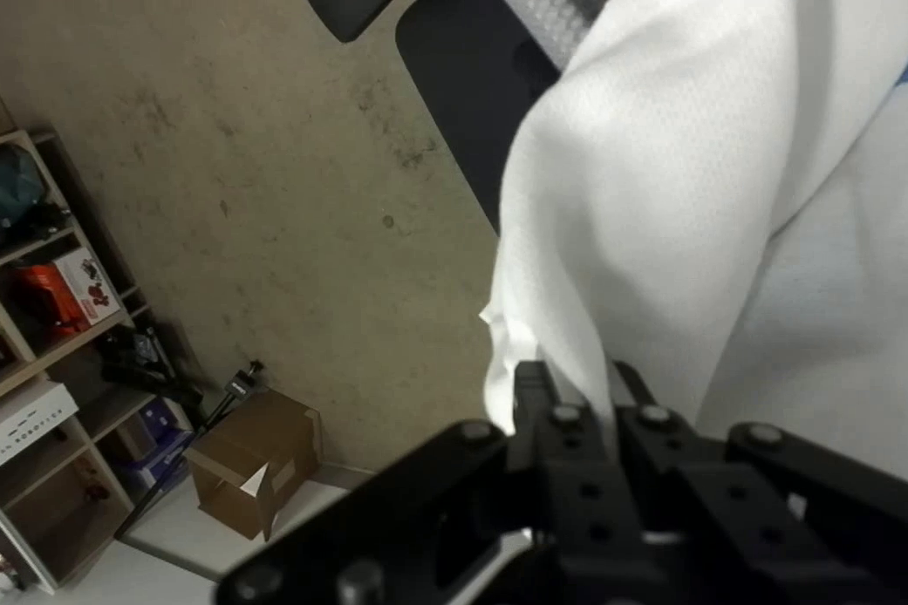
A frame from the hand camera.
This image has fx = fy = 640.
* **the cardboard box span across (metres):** 0.35
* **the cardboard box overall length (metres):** 0.49
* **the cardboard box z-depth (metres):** 2.14
